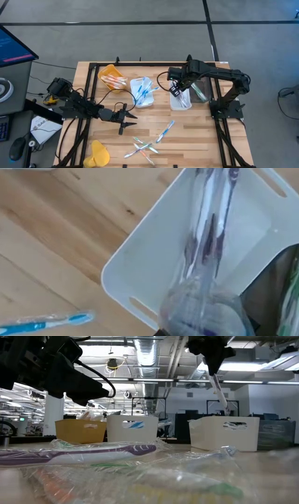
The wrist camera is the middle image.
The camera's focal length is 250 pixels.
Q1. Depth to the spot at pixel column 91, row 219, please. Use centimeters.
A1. Around 32.3cm.

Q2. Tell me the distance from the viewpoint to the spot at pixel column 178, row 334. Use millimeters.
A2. Approximately 67mm.

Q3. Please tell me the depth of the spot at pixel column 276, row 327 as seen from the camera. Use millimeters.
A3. It's about 325mm away.

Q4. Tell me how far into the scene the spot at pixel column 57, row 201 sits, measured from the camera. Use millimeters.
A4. I'd say 322mm.

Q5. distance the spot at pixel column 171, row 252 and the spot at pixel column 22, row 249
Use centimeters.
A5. Just about 19.0cm.

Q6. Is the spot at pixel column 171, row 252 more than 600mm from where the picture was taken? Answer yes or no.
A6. No.

